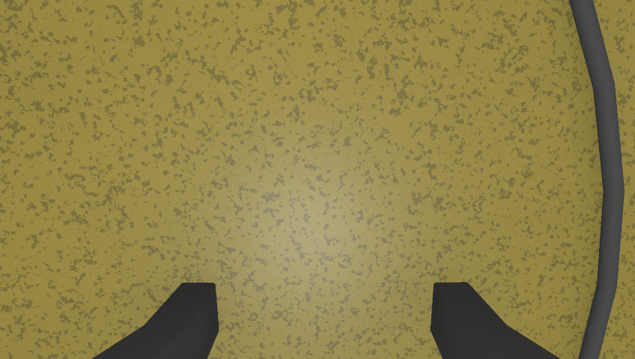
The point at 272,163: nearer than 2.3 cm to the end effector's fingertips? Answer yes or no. No.
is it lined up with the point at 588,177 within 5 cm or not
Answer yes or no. No.
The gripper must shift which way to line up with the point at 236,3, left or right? Left.
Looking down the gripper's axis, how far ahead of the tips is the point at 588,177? 1.0 cm.
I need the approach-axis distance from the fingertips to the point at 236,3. 0.7 cm.
